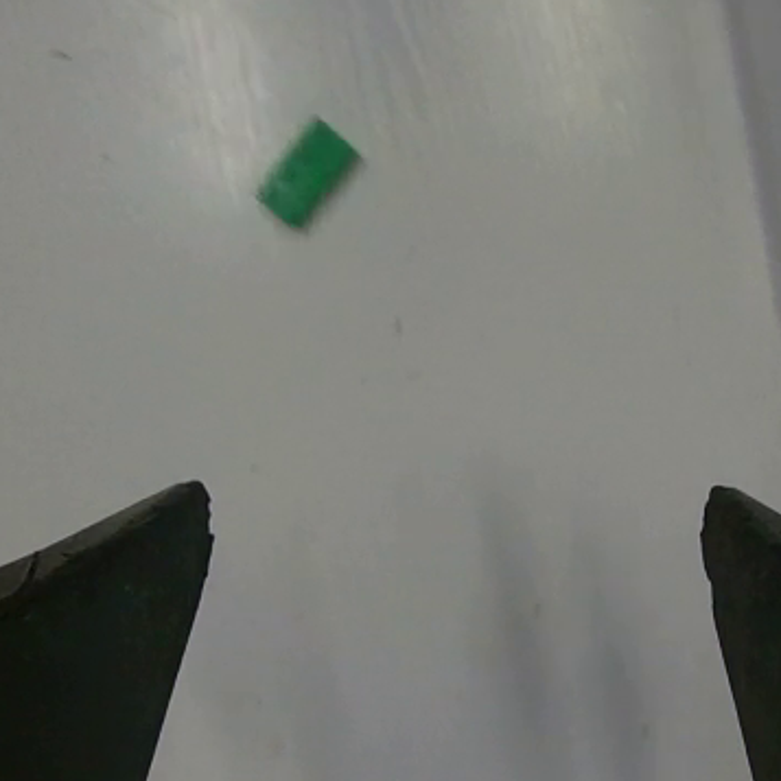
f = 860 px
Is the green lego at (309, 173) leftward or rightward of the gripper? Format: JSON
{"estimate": "left"}
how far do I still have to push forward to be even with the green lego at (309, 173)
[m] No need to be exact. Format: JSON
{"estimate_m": 0.14}
